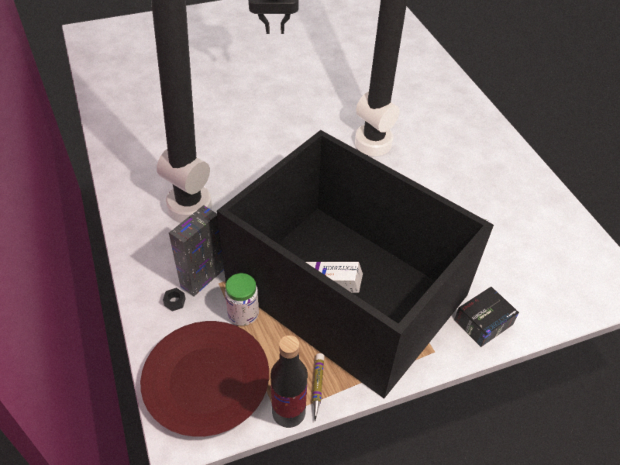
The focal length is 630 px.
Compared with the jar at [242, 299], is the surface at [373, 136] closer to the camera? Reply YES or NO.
NO
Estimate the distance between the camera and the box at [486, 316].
The camera is 1.20 m from the box at [486, 316].
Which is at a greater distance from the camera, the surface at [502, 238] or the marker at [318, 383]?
The more distant is the surface at [502, 238].
